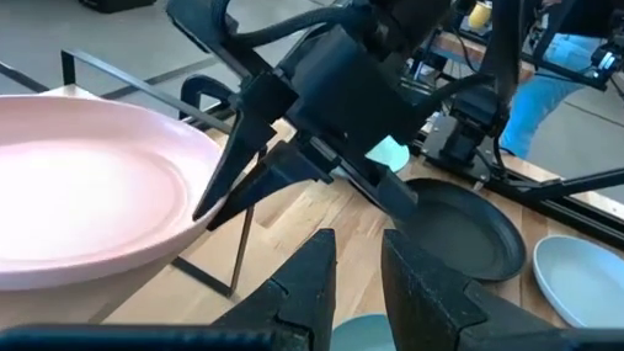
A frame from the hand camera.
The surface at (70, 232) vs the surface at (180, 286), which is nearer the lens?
The surface at (70, 232).
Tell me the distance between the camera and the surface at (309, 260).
8.3 cm.
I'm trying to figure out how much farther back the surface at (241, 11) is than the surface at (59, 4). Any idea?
89.3 cm.
